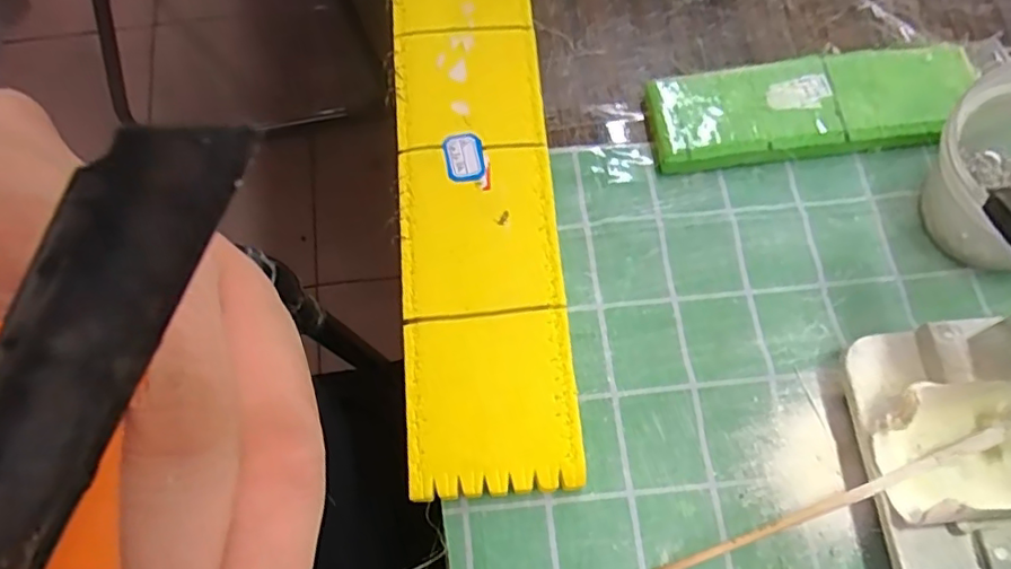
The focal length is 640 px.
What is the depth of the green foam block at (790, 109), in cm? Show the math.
Edges: (644, 120), (975, 80)
Real size ≈ 18.5 cm
Apparent size = √((975 - 644)² + (120 - 80)²) = 333 px
Depth = focal length · real size / apparent size = 640 · 18.5 / 333 = 35.6 cm
